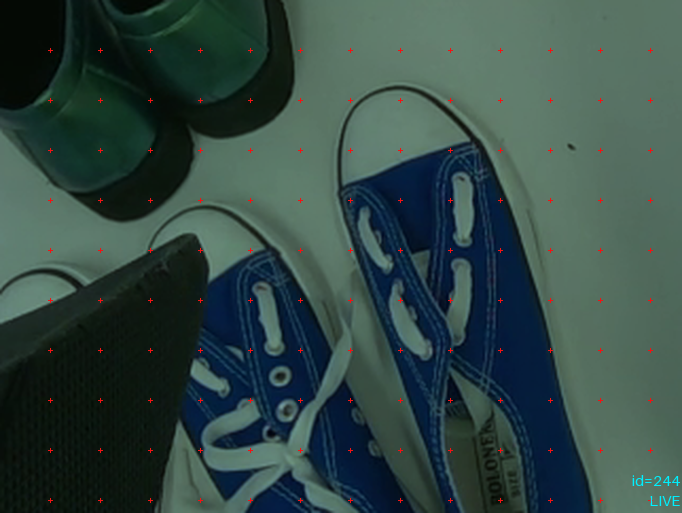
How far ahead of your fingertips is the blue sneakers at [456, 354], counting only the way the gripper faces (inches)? 3.0 in or so.
